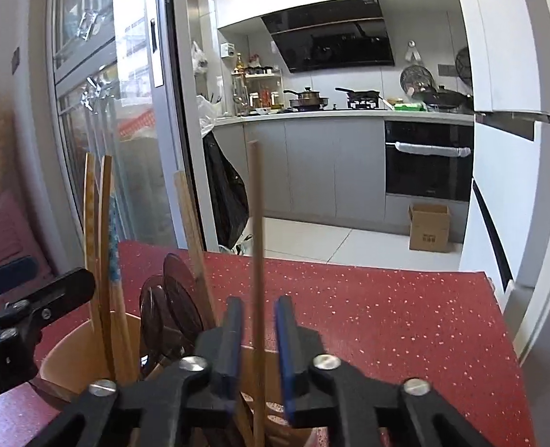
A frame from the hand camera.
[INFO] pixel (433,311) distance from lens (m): 0.34
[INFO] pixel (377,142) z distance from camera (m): 1.70
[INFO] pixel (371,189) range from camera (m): 1.82
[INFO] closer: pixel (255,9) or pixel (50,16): pixel (50,16)
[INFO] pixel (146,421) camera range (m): 0.05
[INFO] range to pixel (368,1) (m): 1.46
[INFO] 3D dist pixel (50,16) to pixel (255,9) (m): 1.58
